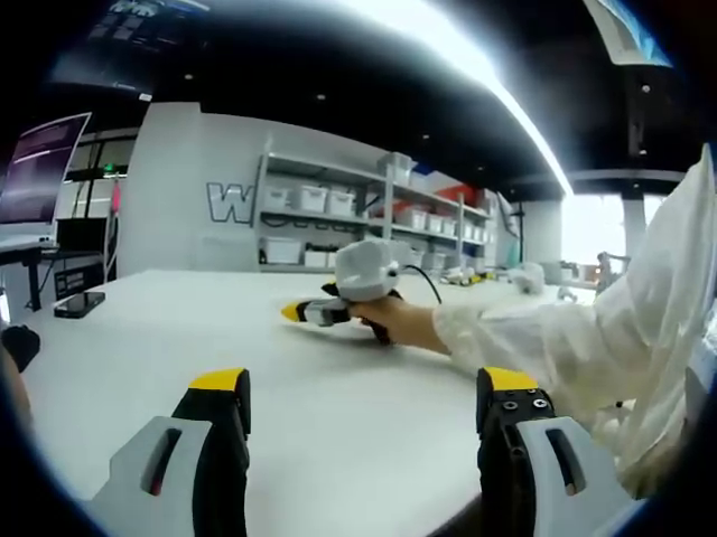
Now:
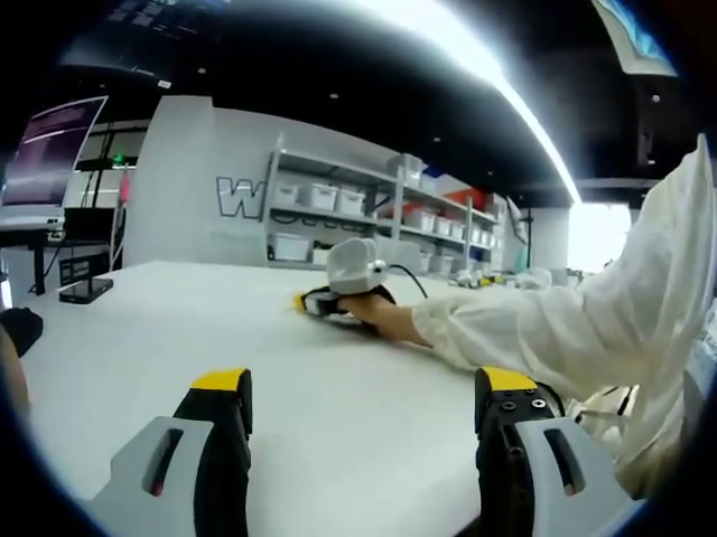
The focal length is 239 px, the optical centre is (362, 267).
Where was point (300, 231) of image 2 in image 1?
[292, 233]
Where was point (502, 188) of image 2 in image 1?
[494, 184]
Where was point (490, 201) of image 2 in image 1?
[481, 197]
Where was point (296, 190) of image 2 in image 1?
[286, 193]
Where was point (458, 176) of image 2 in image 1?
[449, 172]
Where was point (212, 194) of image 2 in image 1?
[202, 200]
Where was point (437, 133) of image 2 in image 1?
[427, 131]
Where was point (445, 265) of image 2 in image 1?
[437, 262]
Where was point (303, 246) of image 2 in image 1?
[294, 249]
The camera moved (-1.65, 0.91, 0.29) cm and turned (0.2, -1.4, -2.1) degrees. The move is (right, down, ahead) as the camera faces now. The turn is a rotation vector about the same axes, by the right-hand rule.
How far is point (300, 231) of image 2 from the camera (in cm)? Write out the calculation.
Same point in image 1: (292, 233)
Lens distortion: small
Without the rotation = (292, 233) rotated by (-0.2, 1.4, 2.1) degrees = (300, 232)
Shift in y = 232 - 231 = 1 px, too small to triangulate
Depth: about 286.8 cm
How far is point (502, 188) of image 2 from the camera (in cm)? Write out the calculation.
Same point in image 1: (494, 184)
Lens distortion: too large to triangulate
Depth: about 416.4 cm
